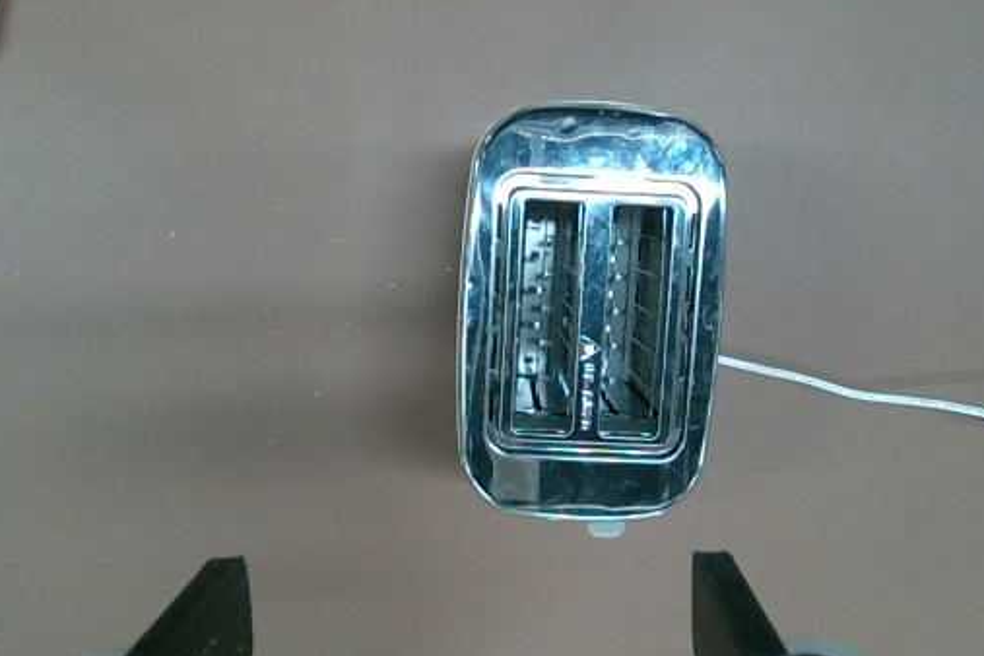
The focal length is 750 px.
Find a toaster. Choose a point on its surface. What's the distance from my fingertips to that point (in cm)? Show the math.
Where the fingertips would meet: at (471, 567), depth: about 16.4 cm
Toaster: at (594, 334), depth: about 45.1 cm
Ahead = object depth - fingertip depth = 45.1 - 16.4 = 28.7 cm
Right of the fingertips: about 5.5 cm
Down from the fingertips: about -3.5 cm
Straight-line distance = sqrt(ahead^2 + right^2 + down^2) = sqrt(28.7^2 + 5.5^2 + (-3.5)^2) = 29.4 cm
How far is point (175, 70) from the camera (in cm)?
59.5
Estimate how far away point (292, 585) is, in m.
0.642
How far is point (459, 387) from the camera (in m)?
0.454
